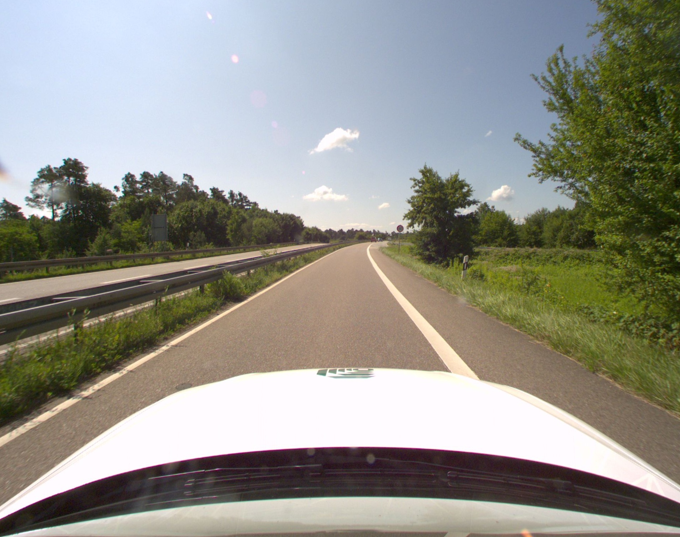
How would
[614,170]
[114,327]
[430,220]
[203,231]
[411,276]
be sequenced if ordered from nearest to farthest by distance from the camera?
1. [114,327]
2. [614,170]
3. [411,276]
4. [430,220]
5. [203,231]

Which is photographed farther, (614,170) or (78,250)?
(78,250)

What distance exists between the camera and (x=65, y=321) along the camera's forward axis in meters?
4.30

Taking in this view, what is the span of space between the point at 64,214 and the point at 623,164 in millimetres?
85055

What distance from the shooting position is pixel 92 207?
227ft

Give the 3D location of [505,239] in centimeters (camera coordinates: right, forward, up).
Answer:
(2863, 5961, 501)

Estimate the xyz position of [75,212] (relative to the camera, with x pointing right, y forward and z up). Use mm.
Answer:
(-50967, 66168, 10857)

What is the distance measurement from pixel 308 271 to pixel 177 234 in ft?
189

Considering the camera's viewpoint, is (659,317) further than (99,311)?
Yes

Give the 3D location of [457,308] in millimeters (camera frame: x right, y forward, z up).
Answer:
(2491, 7479, -826)

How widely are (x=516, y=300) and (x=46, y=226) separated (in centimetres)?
7961

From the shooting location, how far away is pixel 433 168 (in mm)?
22707

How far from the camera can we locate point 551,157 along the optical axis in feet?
23.7

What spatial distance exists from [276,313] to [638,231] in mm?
6442

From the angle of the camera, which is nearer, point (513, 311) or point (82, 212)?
point (513, 311)

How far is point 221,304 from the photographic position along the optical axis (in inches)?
318

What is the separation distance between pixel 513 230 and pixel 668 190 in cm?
6245

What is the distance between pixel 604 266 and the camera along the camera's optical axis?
6326mm

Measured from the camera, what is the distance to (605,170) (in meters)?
5.70

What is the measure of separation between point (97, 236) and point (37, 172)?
29.0 m

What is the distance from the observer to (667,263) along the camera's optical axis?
4.83m

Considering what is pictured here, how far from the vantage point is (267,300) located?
8.68 meters

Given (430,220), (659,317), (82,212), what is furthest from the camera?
(82,212)
